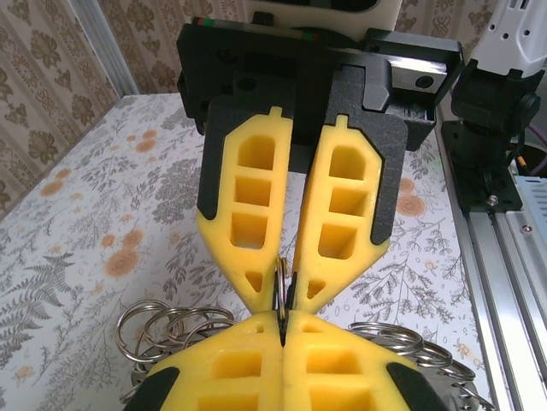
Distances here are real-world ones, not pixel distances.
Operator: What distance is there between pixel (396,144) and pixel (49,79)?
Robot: 80.1 centimetres
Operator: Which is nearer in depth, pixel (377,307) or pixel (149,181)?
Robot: Pixel (377,307)
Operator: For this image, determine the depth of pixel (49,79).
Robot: 67.6 centimetres
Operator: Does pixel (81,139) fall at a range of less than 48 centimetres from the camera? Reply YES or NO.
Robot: NO
